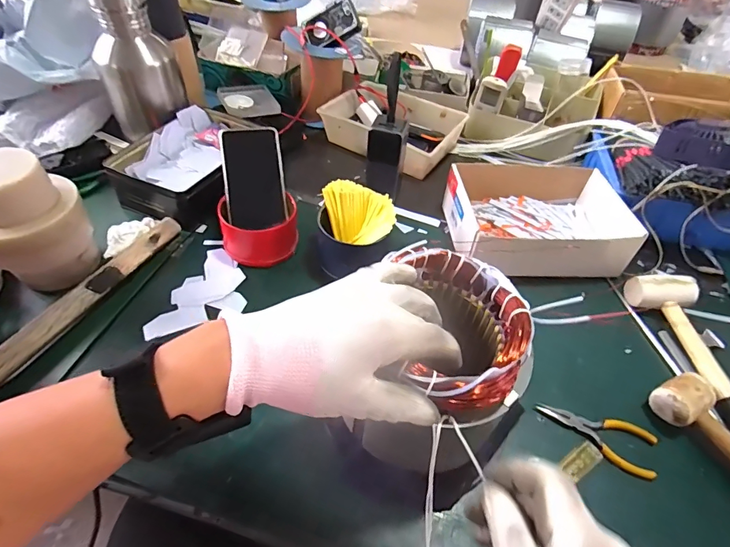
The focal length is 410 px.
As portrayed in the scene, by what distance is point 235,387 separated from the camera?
0.23m

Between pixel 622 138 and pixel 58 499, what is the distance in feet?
2.72

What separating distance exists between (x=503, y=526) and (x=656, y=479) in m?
0.28

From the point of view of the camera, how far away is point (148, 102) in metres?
0.70

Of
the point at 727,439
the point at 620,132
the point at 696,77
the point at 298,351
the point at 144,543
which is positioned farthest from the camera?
the point at 696,77

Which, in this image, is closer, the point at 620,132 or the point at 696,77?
the point at 620,132

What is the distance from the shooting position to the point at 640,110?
0.71m

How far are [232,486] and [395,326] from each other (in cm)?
25.1

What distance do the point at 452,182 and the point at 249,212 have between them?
303 millimetres

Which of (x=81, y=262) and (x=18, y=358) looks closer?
(x=18, y=358)

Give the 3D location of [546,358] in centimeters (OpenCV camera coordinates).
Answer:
(22.6, 10.6, 50.5)

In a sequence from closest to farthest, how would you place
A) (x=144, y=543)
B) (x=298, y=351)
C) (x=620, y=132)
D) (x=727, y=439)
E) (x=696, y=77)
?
(x=298, y=351) → (x=727, y=439) → (x=144, y=543) → (x=620, y=132) → (x=696, y=77)

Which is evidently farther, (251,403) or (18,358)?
(18,358)

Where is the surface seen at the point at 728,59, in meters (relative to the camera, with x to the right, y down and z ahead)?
(0.961, -0.567, 1.054)

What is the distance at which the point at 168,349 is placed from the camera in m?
0.25

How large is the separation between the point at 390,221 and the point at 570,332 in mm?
276

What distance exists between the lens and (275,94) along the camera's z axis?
0.84 meters

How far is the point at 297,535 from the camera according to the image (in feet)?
1.22

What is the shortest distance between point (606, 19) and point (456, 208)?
2.736ft

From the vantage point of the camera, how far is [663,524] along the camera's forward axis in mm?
380

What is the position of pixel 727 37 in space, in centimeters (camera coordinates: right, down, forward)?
(101.2, -66.0, 111.4)

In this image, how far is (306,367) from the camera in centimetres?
24.1

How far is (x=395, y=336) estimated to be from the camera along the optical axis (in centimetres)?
26.4
